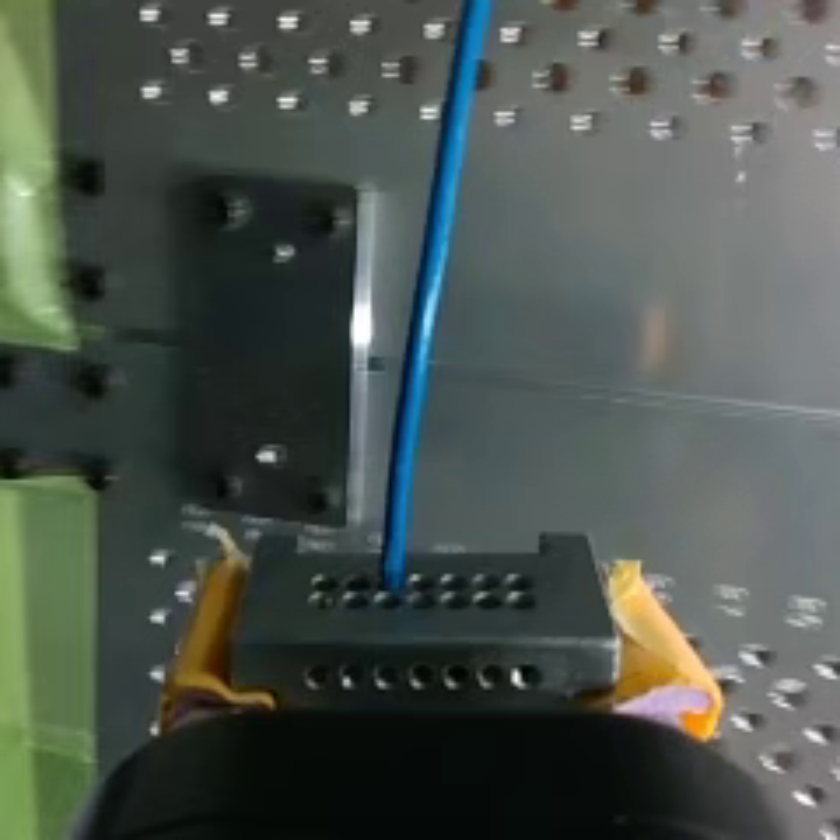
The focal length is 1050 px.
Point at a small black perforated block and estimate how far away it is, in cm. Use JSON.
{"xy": [495, 631], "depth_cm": 10.8}
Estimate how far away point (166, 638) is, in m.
0.34
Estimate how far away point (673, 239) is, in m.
0.28
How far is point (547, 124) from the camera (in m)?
0.28
